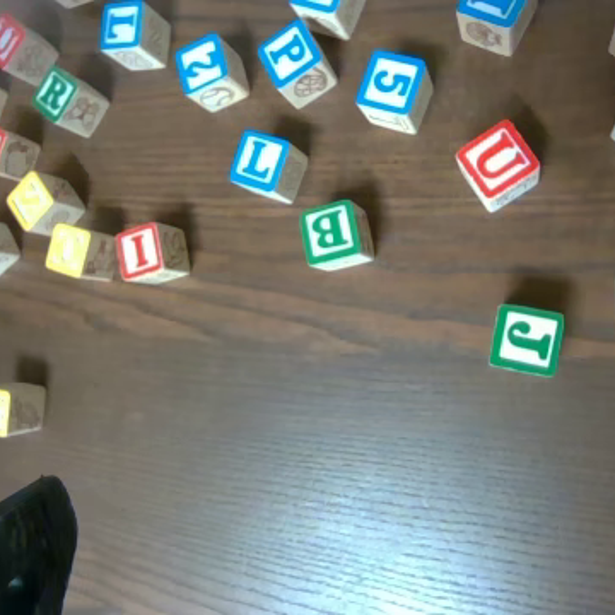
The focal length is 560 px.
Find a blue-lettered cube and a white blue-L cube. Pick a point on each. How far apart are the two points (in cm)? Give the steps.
Blue-lettered cube: at (209, 60), depth ≈ 32.3 cm
White blue-L cube: at (269, 164), depth ≈ 30.7 cm
Difference in the image plane ≈ 7.5 cm
Depth difference = 32.3 - 30.7 = 1.6 cm
Distance = √(difference in the image plane² + depth difference²) = √(7.5² + 1.6²) = 7.7 cm
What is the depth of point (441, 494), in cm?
29.9
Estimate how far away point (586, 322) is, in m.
0.28
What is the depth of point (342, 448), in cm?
31.8
